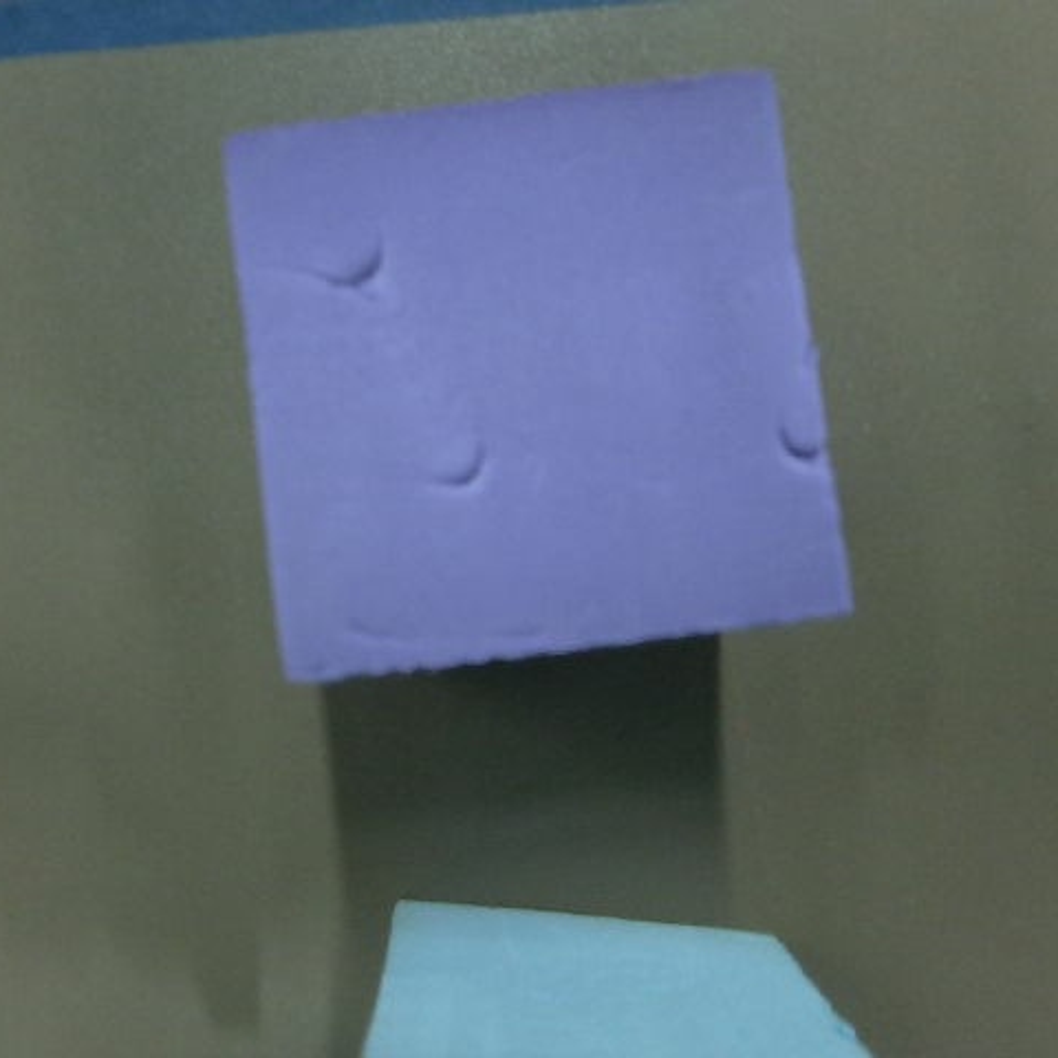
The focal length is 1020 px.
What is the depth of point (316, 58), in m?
0.173
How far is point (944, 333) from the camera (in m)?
0.169
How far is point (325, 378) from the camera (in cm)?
11.0
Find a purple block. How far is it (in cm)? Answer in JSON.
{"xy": [534, 351], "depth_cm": 11.0}
